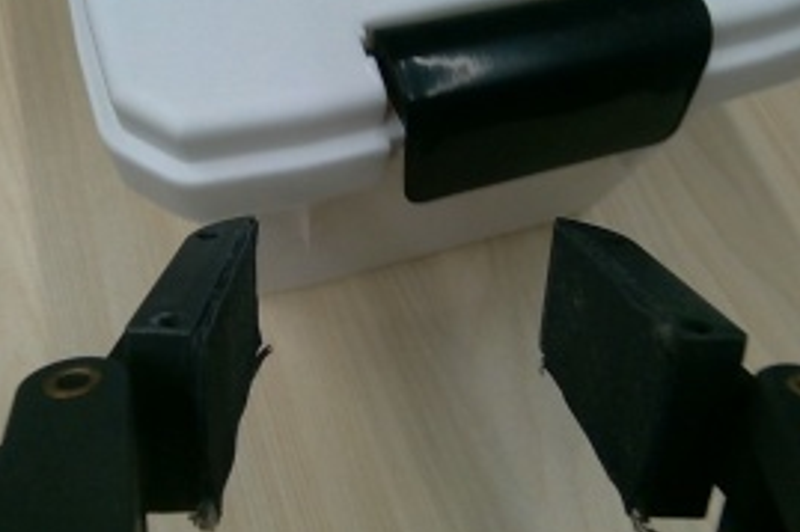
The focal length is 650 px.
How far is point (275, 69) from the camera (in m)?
0.124
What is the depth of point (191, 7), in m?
0.128
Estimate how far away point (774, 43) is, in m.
0.145
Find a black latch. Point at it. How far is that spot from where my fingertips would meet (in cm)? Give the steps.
Where the fingertips would meet: pixel (389, 254), depth ≈ 11.2 cm
Black latch: pixel (542, 84), depth ≈ 12.8 cm
Forward = object depth − fingertip depth = 12.8 − 11.2 = 1.6 cm
Right of the fingertips ≈ 3.2 cm
Down from the fingertips ≈ -3.3 cm
Total distance = √(forward² + right² + down²) = √(1.6² + 3.2² + (-3.3)²) = 4.9 cm
